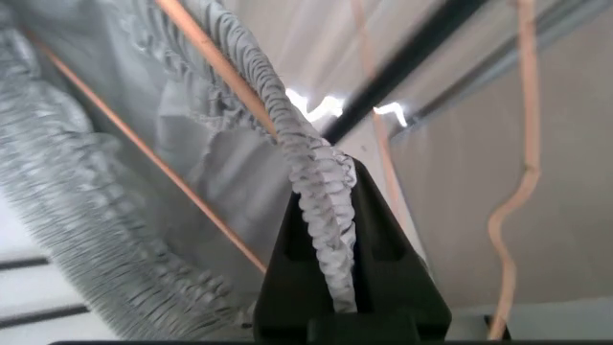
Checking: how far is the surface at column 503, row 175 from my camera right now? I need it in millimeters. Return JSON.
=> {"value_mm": 1107}
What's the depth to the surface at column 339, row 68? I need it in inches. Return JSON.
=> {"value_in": 45.8}
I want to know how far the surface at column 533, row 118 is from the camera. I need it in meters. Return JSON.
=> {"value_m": 1.021}
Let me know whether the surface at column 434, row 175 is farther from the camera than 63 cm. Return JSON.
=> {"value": true}
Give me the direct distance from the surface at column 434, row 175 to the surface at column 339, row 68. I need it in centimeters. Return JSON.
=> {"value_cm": 62.5}
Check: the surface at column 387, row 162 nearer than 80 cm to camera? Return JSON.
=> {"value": false}
